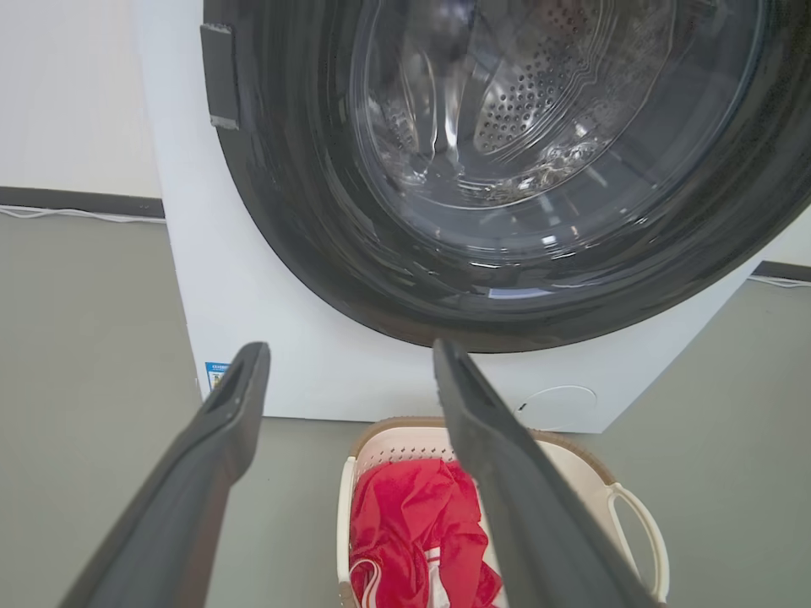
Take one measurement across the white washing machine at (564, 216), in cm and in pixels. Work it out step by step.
Physical size ≈ 57.4 cm
Opposite edges: (166, 216), (795, 216)
Apparent size = 795 - 166 = 629 px
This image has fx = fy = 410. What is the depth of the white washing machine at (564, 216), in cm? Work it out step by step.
Depth = focal length · physical size / apparent size = 410 · 57.4 / 629 = 37.4 cm
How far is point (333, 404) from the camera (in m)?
0.576
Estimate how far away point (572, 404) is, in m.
0.584
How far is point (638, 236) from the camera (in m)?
0.408
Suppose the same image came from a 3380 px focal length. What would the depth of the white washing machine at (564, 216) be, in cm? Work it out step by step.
Depth = focal length · physical size / apparent size = 3380 · 57.4 / 629 = 308.4 cm
